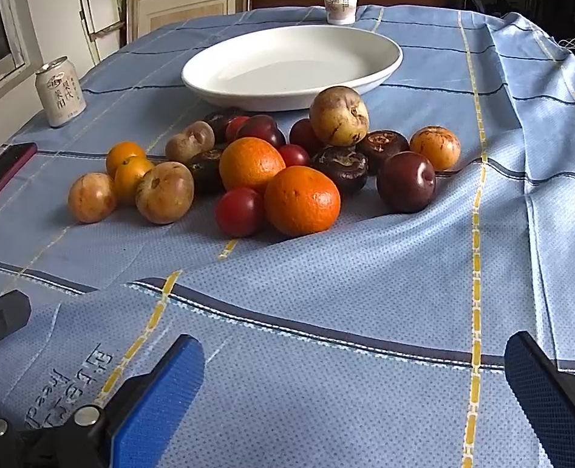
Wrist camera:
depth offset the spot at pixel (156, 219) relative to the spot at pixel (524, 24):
-27.8cm
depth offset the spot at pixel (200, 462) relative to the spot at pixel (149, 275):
-9.0cm
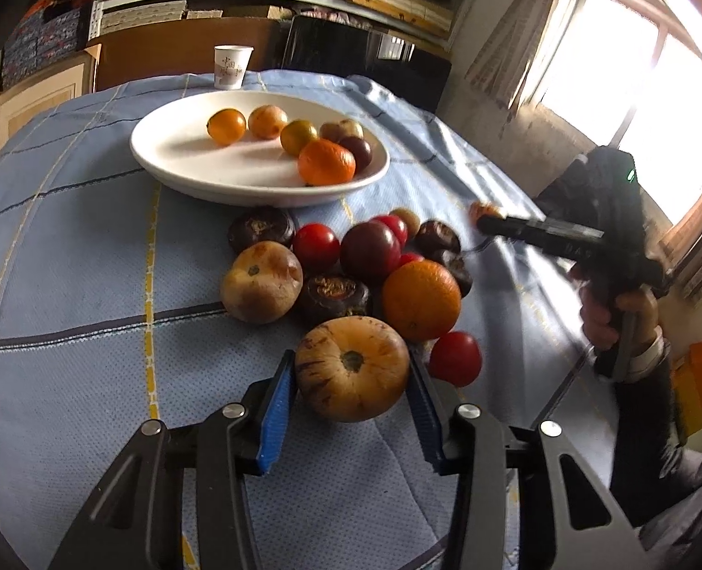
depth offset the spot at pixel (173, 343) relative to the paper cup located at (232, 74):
-24.8cm
